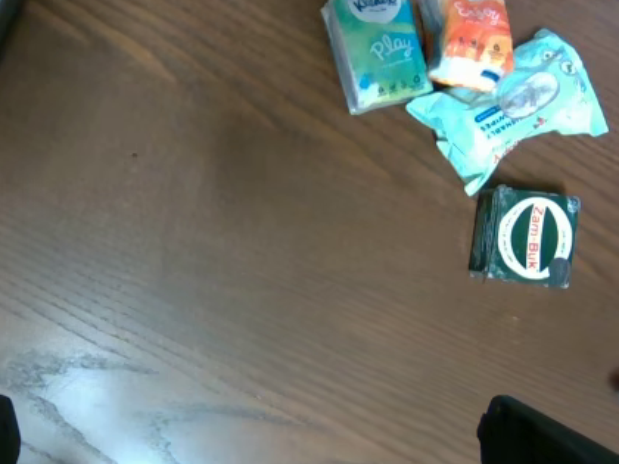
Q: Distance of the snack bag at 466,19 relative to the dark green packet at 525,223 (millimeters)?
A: About 137 millimeters, straight-line.
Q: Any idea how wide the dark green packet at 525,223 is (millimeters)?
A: Looks like 65 millimeters.
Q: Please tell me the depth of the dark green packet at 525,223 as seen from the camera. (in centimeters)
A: Approximately 32.2 centimeters.
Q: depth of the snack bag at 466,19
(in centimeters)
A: It's about 28.8 centimeters away.
